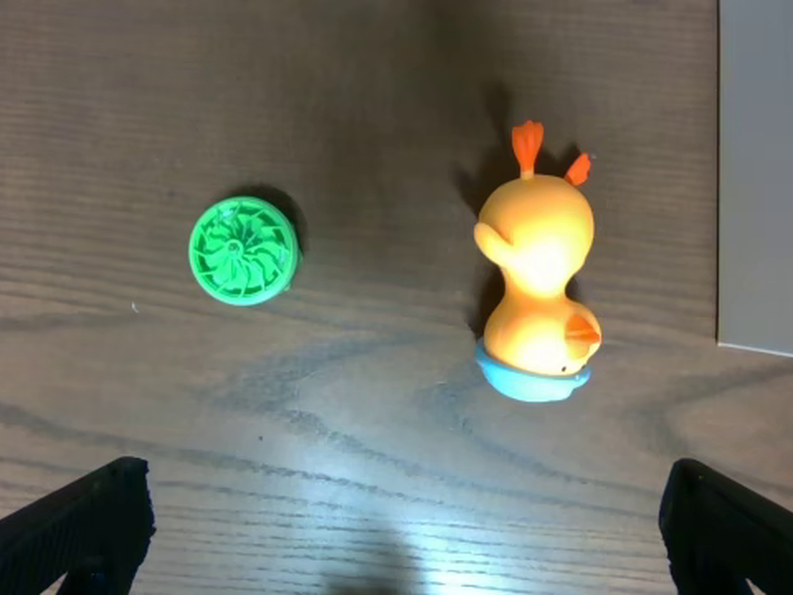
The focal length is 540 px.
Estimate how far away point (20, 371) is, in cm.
28.0
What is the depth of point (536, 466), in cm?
28.2
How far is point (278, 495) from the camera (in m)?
0.281
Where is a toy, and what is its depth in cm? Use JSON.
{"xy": [539, 341], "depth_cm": 23.2}
